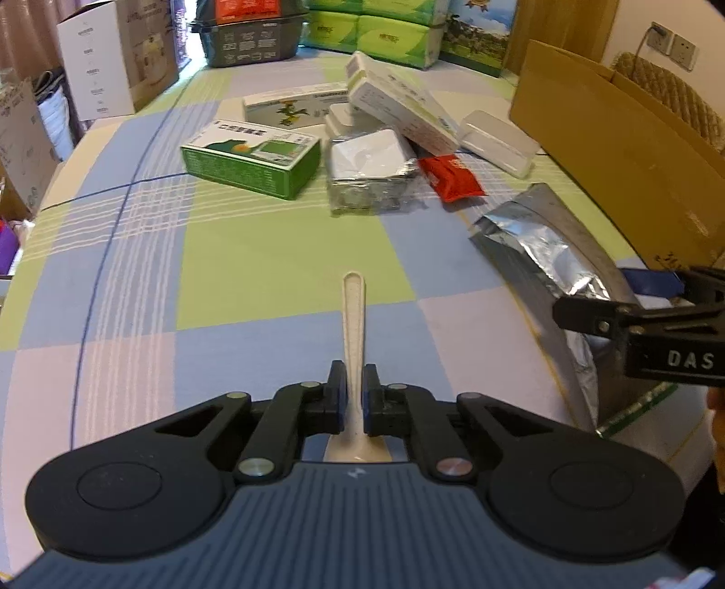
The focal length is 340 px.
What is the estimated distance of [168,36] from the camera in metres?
0.350

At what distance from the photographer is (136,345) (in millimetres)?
172

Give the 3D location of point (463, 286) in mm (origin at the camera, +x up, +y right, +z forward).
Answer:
(2, 72, 218)

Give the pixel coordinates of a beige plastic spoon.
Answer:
(355, 317)

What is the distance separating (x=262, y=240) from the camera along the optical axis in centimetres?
23.1

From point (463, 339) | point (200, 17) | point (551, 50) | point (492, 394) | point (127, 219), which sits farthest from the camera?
point (200, 17)

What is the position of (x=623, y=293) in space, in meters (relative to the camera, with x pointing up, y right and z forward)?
(-0.002, 0.172, 0.169)

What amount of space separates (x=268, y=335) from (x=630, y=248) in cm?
35.0

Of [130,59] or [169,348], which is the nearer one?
[169,348]

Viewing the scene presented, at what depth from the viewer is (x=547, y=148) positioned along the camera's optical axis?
35.3 cm

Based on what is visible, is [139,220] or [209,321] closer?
[209,321]

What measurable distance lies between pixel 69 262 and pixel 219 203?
5.66 inches

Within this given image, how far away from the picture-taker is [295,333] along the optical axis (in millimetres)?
188

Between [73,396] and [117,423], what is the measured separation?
0.136 ft

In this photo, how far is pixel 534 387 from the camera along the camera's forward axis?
0.175m

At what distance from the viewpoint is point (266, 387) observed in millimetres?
167

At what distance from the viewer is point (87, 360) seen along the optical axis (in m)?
0.160

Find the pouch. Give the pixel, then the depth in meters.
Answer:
[535,245], 0.191 meters

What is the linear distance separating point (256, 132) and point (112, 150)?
20.7 centimetres
